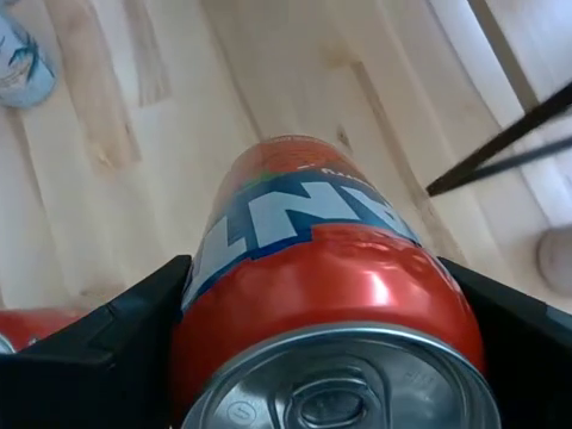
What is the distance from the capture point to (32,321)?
20.8 centimetres

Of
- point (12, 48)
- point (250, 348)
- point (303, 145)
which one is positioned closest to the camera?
point (250, 348)

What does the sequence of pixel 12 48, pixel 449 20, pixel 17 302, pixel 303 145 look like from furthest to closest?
pixel 449 20
pixel 17 302
pixel 12 48
pixel 303 145

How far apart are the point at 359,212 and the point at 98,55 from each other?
362mm

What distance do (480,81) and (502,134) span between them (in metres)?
0.17

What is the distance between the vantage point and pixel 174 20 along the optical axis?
0.36 m

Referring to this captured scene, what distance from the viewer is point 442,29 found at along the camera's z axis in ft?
1.25

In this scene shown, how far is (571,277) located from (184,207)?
12.39 inches

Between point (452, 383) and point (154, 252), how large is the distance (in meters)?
0.29

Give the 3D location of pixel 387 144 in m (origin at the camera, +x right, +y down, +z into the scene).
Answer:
(0.092, -0.063, 0.349)

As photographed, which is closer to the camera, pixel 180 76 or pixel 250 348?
pixel 250 348

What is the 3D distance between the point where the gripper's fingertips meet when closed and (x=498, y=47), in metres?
0.19

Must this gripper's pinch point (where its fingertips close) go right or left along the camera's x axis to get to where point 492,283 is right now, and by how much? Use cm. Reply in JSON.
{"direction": "right", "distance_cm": 3.6}

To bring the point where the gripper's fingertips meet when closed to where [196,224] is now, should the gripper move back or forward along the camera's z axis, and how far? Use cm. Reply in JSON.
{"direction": "forward", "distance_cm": 21.3}

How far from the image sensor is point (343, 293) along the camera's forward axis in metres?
0.06

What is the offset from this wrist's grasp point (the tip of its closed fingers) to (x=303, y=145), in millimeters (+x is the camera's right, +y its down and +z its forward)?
(-5, -39, 12)

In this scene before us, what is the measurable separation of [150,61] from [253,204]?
0.32 meters

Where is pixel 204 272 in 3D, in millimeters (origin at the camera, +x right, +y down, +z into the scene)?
(-15, 11, 71)

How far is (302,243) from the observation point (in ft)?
0.20

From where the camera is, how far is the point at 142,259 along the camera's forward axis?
31.4cm

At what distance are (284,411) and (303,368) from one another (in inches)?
0.54

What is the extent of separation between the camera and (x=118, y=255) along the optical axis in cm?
31.3

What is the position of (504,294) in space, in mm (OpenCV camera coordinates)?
(45, 17, 80)

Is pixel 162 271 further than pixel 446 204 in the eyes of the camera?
No

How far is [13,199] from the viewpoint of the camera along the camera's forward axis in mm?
317

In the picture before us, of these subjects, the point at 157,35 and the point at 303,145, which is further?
the point at 157,35

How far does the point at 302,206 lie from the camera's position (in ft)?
0.24
